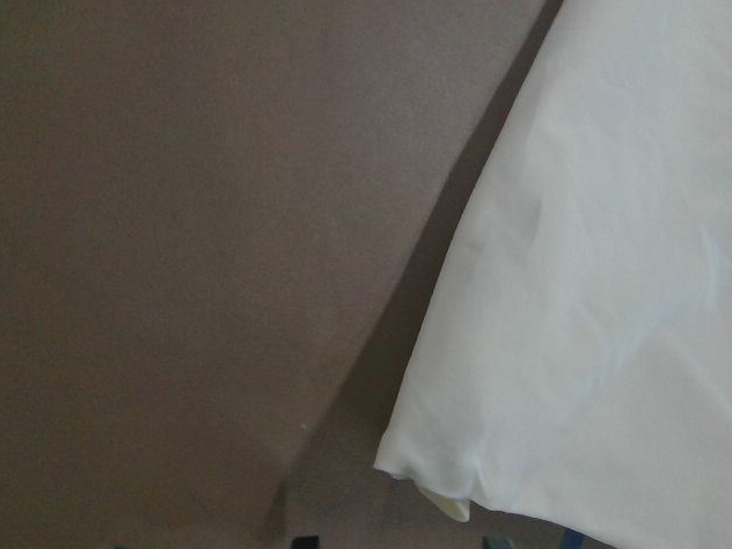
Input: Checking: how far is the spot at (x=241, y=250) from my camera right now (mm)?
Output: About 164 mm from the camera.
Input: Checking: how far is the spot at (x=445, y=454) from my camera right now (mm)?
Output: About 179 mm from the camera.
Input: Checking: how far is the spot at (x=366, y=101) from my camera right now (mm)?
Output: About 186 mm from the camera.
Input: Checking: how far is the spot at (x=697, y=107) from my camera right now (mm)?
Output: About 252 mm from the camera.
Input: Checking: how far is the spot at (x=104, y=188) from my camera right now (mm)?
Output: About 149 mm from the camera.
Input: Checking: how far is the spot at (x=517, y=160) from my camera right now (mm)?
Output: About 203 mm from the camera.
